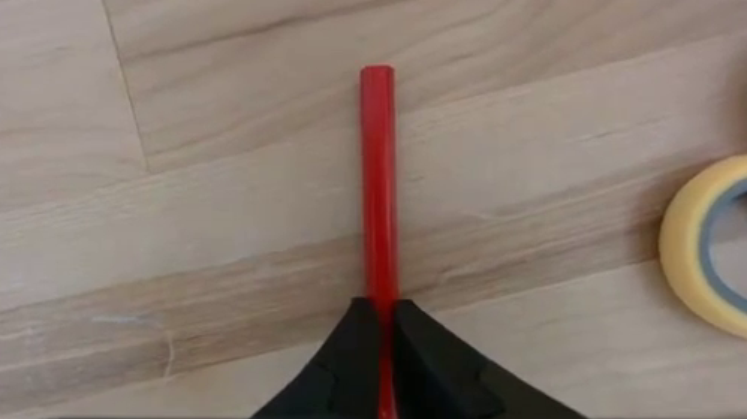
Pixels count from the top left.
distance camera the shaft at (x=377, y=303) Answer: Approx. 4.1 inches.
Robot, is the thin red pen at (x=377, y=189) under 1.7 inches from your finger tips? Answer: Yep.
